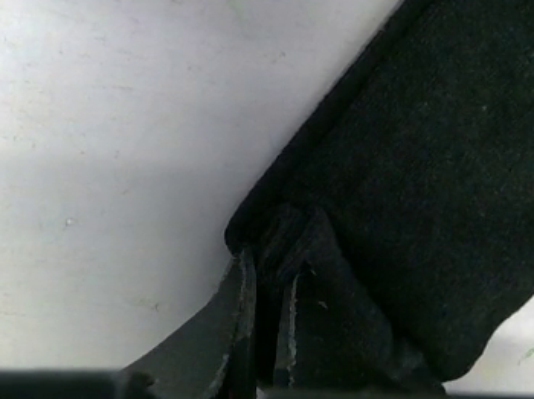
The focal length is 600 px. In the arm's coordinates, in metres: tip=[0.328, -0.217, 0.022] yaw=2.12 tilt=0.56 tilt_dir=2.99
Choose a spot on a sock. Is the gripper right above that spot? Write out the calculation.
Sock: at (424, 195)
Where the gripper would land: (266, 252)
Gap right in the picture ≈ 0.045 m
Gap up in the picture ≈ 0.011 m
Picture right, in the arm's axes = (cos(yaw), sin(yaw)) = (cos(2.12), sin(2.12)) = (-0.522, 0.853)
Picture up, in the arm's axes = (-sin(yaw), cos(yaw)) = (-0.853, -0.522)
Move = gap right × picture right + gap up × picture up = 0.045 × (-0.522, 0.853) + 0.011 × (-0.853, -0.522) = (-0.033, 0.033) m
Target = tip + move = (0.328, -0.217) + (-0.033, 0.033) = (0.295, -0.184) m
Length of the move = √((-0.033)² + 0.033²) = 0.047 m
Lined up (within 0.02 m)? 0.047 ≥ 0.02, so no
